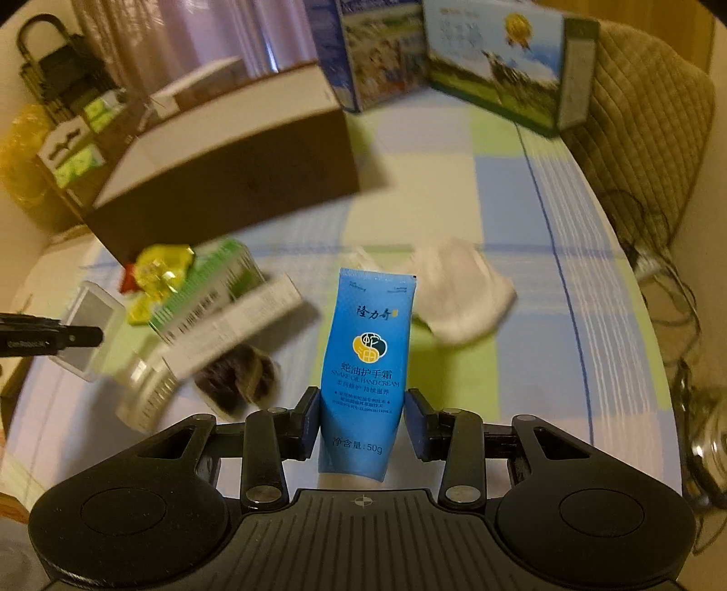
Planning a pinch grasp: is the blue hand cream tube at (367, 352) narrower than the 2.2 centimeters finger gap? Write 1 for yes and 0 for no.
0

Can you tell how far the brown box at (263, 150) is from the camera?
31.3 centimeters

I need the actual distance from the brown box at (263, 150) to the blue hand cream tube at (367, 352), not the on-screen one.
26.8 centimeters

